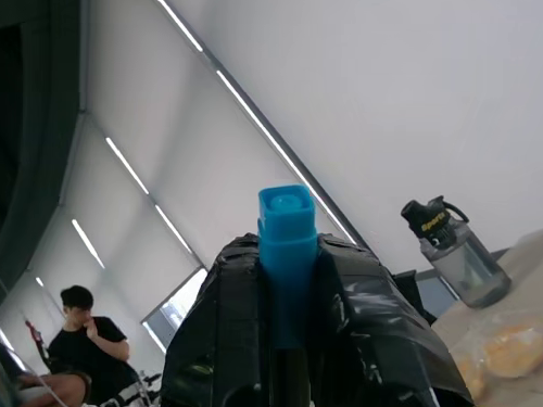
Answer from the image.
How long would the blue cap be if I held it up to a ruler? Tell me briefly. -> I'd say 32 mm.
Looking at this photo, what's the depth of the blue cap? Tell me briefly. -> It's 77 mm away.
